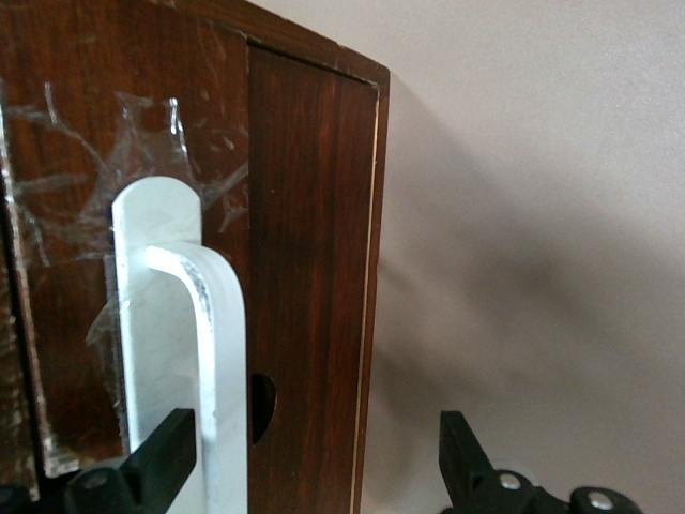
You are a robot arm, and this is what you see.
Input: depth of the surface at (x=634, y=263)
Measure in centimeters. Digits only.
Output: 20.5
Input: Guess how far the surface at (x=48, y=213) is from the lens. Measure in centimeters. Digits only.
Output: 11.3
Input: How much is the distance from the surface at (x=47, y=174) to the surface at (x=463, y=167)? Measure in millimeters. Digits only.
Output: 201
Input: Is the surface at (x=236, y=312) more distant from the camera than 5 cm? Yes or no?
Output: yes
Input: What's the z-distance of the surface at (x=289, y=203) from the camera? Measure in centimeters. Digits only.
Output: 20.1
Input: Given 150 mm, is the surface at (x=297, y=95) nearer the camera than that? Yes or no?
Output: no
